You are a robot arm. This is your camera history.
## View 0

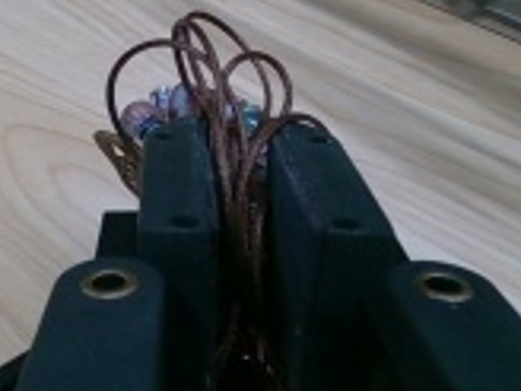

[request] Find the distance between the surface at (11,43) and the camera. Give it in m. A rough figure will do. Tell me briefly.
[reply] Approximately 0.21 m.
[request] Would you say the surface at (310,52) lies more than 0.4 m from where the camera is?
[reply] no
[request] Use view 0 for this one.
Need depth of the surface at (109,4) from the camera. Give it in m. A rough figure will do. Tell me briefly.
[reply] Roughly 0.22 m from the viewpoint.
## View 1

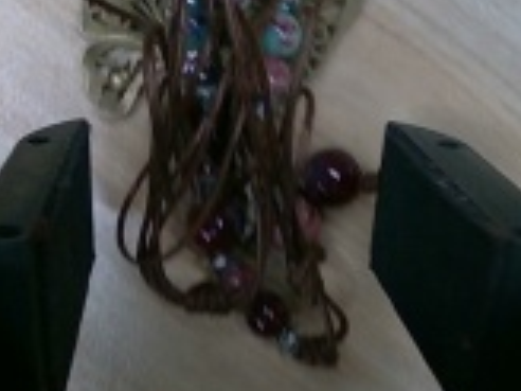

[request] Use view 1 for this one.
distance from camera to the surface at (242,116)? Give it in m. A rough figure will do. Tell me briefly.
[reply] Around 0.11 m.
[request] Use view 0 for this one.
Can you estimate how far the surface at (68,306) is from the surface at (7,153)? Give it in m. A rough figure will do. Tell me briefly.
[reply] I get 0.13 m.
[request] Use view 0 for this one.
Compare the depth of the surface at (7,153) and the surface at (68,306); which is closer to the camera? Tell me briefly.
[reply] It looks like the surface at (68,306) is nearer.
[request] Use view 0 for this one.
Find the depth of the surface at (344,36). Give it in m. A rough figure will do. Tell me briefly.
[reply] Depth: 0.21 m.
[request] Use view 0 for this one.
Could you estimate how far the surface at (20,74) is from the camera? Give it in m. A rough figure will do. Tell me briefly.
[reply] I'd estimate 0.20 m.
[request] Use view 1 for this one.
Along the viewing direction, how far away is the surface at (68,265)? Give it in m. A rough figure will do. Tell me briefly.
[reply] It's 0.08 m away.
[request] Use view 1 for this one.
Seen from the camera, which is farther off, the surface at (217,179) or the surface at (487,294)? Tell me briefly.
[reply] The more distant is the surface at (217,179).
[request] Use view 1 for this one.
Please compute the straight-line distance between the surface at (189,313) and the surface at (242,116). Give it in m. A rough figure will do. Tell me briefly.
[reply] Roughly 0.04 m.
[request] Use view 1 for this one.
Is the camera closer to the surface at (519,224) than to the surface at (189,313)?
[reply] yes
